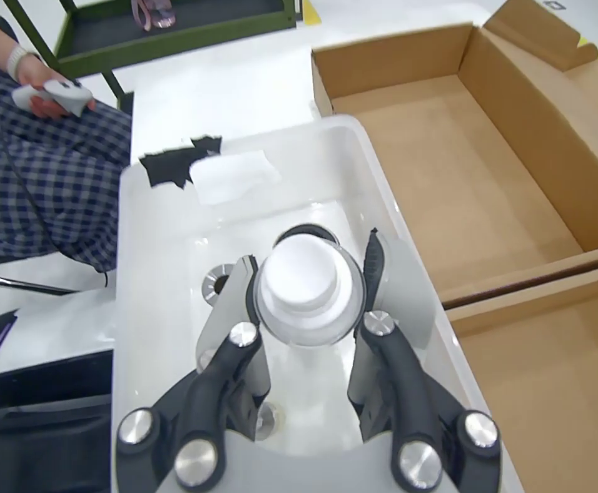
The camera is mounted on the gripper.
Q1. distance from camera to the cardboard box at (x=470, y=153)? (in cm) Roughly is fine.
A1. around 33 centimeters

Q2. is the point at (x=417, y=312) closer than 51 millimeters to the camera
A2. no

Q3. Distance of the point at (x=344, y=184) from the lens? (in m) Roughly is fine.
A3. around 0.30 meters

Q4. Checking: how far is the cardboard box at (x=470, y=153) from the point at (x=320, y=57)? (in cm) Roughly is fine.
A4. around 21 centimeters

